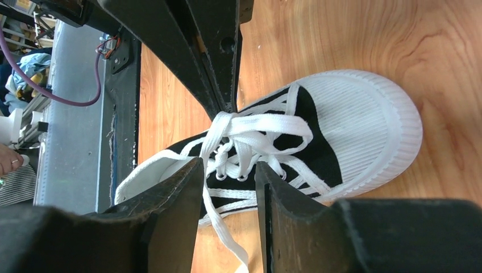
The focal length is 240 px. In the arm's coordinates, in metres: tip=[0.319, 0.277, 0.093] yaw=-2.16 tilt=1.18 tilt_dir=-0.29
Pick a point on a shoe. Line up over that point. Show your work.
Shoe: at (332, 130)
Going straight down, the gripper lands at: (242, 166)
Offset right in the image ≈ 0.053 m
Offset up in the image ≈ 0.020 m
Image right, in the arm's axes = (cos(yaw), sin(yaw)) = (cos(-2.16), sin(-2.16)) = (-0.556, -0.831)
Image up, in the arm's axes = (-sin(yaw), cos(yaw)) = (0.831, -0.556)
Move = offset right · image right + offset up · image up = 0.053 · (-0.556, -0.831) + 0.020 · (0.831, -0.556) = (-0.013, -0.055) m
New position = tip + move = (0.319, 0.277) + (-0.013, -0.055) = (0.306, 0.222) m
Length of the move = √((-0.013)² + (-0.055)²) = 0.057 m
Lined up before the move (within 0.02 m)? 0.057 ≥ 0.02, so no
